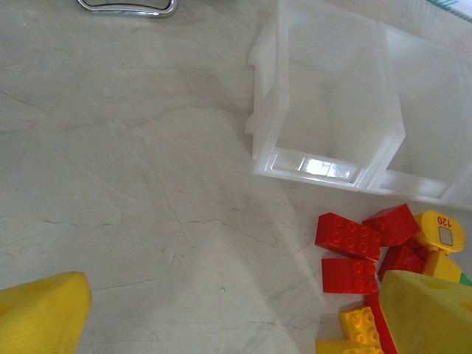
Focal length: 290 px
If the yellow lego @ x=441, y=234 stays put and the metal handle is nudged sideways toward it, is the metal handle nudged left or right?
Right.

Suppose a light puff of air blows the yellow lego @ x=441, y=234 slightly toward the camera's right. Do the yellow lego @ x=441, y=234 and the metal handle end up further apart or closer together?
Further apart.

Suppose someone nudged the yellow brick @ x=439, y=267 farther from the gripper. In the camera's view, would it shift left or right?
Right.

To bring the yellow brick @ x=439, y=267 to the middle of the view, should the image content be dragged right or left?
Left.

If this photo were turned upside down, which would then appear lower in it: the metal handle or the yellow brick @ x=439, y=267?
The metal handle.

